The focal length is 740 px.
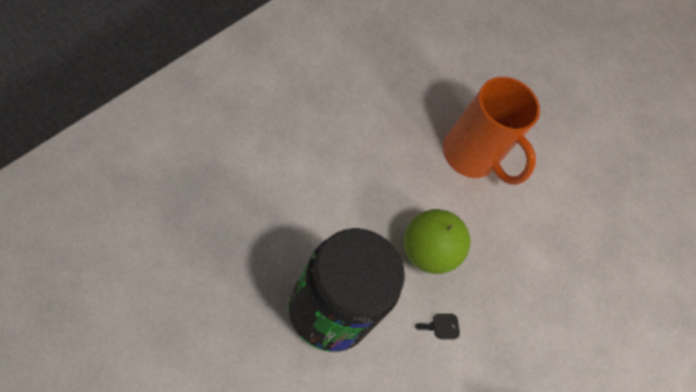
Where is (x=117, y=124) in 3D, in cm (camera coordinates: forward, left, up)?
(78.0, 24.8, 7.7)

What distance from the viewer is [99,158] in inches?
29.81

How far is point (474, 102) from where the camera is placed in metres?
0.792

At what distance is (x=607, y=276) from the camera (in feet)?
2.778

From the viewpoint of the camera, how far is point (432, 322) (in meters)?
0.766

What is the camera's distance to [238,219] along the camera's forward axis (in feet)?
2.512

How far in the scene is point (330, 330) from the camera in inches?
26.12

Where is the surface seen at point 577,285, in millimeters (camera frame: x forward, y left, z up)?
(832, -251, -99)

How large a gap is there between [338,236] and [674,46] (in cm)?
63.3

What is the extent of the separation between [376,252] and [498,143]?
0.724ft

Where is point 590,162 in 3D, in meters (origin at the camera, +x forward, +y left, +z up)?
(0.913, -0.289, 0.040)

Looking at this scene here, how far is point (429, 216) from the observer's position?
2.488 ft

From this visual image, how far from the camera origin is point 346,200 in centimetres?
80.8

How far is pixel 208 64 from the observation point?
0.842 metres
